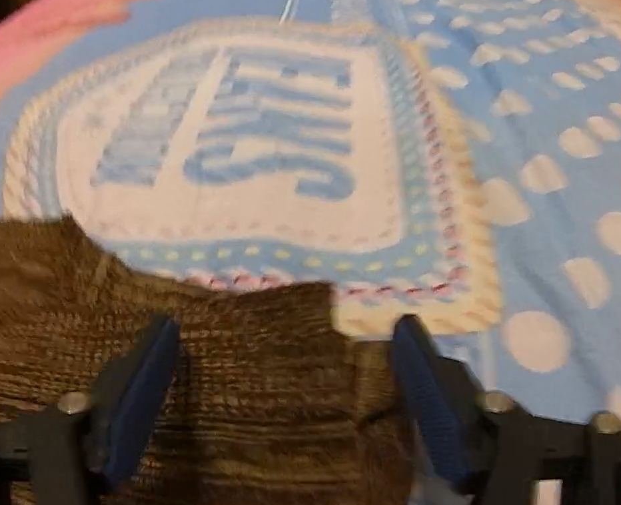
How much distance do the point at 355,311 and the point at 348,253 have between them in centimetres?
2.9

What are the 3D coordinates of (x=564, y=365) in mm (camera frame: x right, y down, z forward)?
(107, 49, 143)

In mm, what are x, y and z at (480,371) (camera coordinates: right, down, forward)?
(67, 48, 146)

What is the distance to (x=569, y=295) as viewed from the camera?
0.531 feet

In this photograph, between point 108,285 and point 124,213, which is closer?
point 108,285

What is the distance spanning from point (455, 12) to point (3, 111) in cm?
48.1

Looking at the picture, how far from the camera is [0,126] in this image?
0.852 ft

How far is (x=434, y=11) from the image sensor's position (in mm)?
380

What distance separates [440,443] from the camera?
0.08 meters

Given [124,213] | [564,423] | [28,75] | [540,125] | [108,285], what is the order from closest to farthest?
[564,423] < [108,285] < [124,213] < [540,125] < [28,75]

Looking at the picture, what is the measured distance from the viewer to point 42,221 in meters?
0.19

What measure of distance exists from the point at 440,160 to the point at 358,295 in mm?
102

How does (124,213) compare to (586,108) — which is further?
(586,108)

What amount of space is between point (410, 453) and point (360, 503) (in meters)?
0.02

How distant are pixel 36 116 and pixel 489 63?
1.262ft

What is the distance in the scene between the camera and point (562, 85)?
27.9 cm

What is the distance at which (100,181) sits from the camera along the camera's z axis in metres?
0.21

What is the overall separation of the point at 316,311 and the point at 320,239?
5.8cm

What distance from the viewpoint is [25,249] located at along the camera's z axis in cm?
17.9

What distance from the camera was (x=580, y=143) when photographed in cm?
22.9

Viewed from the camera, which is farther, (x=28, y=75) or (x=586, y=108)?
(x=28, y=75)

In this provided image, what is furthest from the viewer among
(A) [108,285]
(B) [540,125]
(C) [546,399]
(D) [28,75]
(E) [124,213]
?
(D) [28,75]

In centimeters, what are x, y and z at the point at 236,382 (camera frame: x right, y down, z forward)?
(-2.3, 4.2, 12.5)
